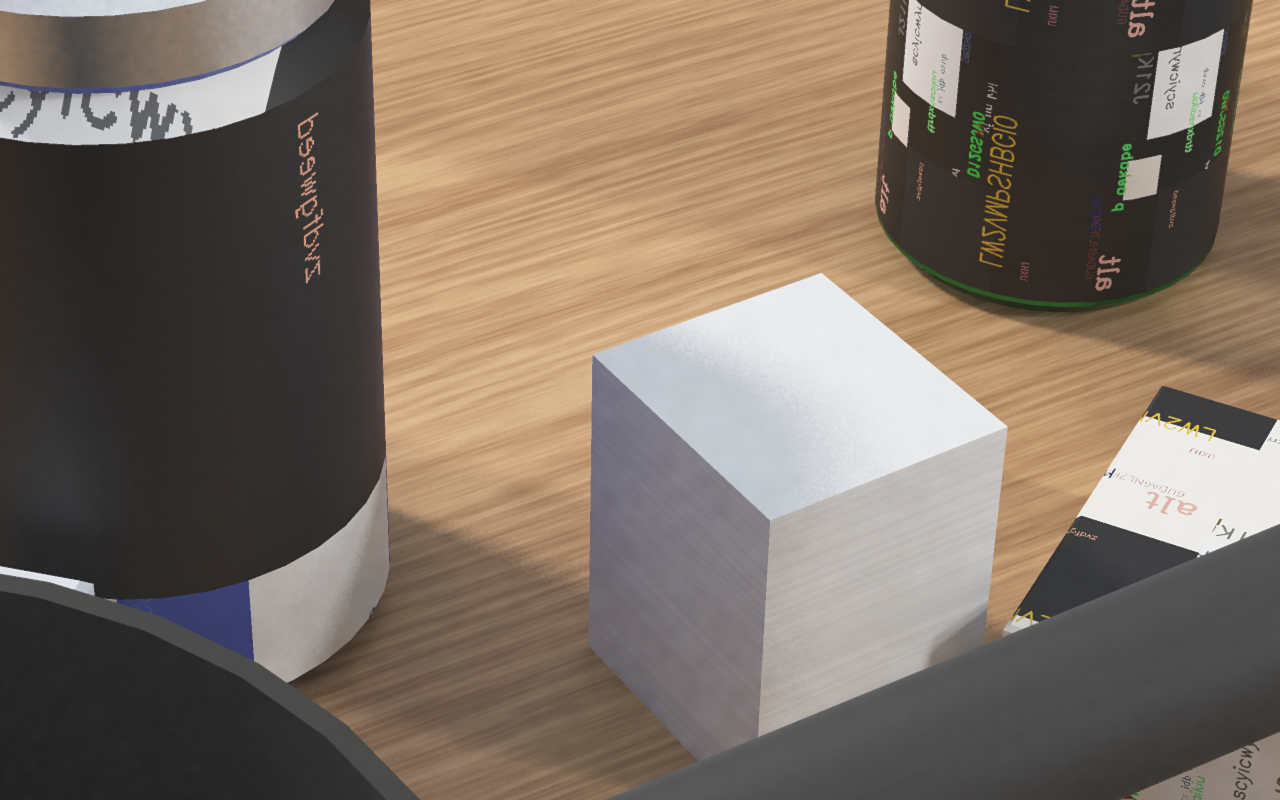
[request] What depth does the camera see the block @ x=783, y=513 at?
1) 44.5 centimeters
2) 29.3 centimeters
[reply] 1
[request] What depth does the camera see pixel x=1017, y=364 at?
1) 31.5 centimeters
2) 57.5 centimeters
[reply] 2
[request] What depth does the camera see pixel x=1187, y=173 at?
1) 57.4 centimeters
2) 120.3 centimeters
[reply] 1
